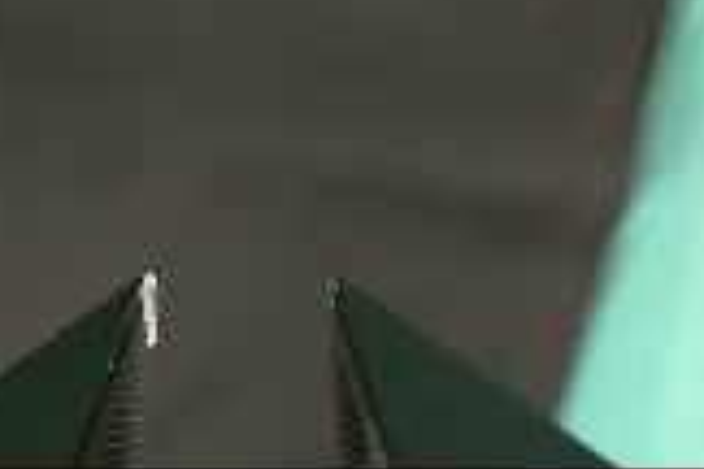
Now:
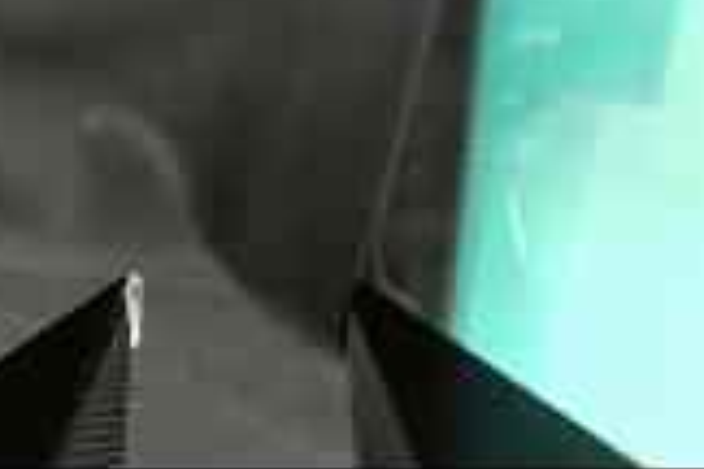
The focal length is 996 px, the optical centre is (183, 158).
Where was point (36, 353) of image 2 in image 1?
on the gripper
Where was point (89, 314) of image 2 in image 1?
on the gripper
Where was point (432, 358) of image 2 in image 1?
on the gripper
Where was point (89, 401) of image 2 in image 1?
on the gripper
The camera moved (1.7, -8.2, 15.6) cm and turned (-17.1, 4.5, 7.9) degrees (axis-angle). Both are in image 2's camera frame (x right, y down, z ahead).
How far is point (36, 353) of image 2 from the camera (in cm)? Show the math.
Same point in image 1: it moves with the camera, so can't triangulate
Depth: about 13.4 cm
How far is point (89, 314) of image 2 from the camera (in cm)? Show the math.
Same point in image 1: it moves with the camera, so can't triangulate
Depth: about 14.9 cm
